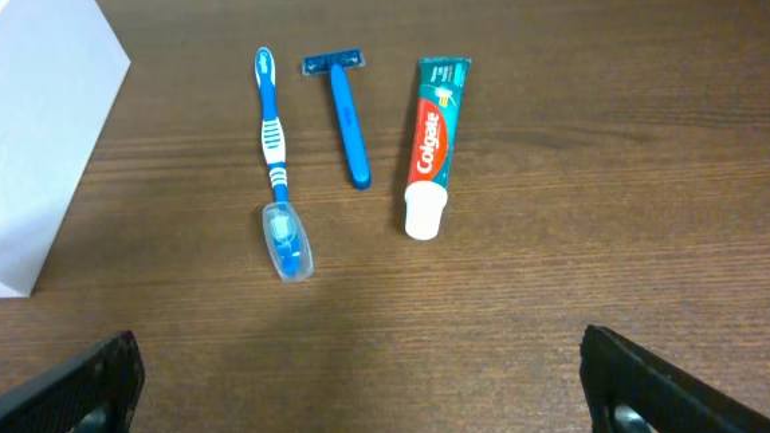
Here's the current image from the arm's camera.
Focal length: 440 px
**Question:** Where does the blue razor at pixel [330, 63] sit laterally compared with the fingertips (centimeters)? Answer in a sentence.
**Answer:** For the fingers to line up with the blue razor at pixel [330, 63], the hand should shift 1.4 centimetres to the left.

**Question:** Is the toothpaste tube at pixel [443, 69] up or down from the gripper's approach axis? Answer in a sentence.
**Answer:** For pointing at the toothpaste tube at pixel [443, 69], the required vertical shift in the gripper's own frame is up.

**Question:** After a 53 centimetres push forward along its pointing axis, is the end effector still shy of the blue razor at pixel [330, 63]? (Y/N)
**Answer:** N.

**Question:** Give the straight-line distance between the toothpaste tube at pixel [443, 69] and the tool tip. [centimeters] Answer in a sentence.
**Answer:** Measured at the fingertips, my distance to the toothpaste tube at pixel [443, 69] is 23.1 centimetres.

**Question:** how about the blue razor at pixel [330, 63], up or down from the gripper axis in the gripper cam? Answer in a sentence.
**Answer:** In the camera picture, the vertical way to aim at the blue razor at pixel [330, 63] is up.

